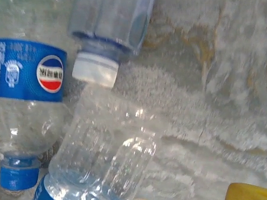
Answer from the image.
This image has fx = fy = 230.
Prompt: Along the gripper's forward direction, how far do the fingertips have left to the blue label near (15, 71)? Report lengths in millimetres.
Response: 84 mm

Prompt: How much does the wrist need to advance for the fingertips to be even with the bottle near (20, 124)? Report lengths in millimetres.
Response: 73 mm

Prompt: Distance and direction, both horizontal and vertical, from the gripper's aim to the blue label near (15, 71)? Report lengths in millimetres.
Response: 66 mm left / 29 mm up

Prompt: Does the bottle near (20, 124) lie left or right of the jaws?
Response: left

